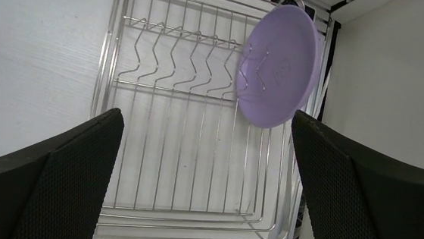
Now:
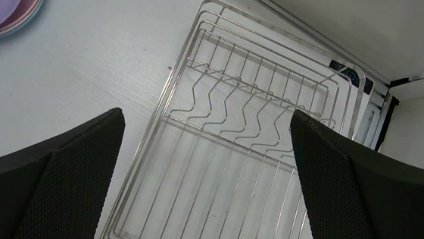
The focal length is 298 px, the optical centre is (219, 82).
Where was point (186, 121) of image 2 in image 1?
[137, 82]
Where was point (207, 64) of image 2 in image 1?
[144, 20]
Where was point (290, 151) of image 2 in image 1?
[245, 89]
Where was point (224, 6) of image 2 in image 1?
out of view
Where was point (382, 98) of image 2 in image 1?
[325, 24]
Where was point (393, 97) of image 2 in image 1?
[335, 21]
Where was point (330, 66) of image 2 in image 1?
[272, 0]
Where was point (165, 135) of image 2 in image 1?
[118, 100]
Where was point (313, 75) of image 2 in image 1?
[256, 12]
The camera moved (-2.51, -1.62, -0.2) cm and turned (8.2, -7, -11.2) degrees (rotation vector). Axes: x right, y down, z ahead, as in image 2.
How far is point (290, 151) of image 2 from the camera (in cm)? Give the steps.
Same point in image 1: (245, 89)
Lens distortion: small
Without the rotation = (245, 89) rotated by (-8.2, 7, 11.2) degrees = (277, 141)
Shift in x = 277 - 290 = -13 px
Pixels from centre = 277 - 219 = 58 px
Depth = (focal length * move right - pixels from centre * move ahead) / shift = (298 * (-2.51) - 58 * (-0.2)) / (-13) = (-747.98 - (-11.6)) / (-13) = -736.38 / (-13) = 56.6 cm
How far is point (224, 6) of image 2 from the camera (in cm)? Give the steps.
Same point in image 1: out of view, so can't triangulate
Depth: about 58.9 cm
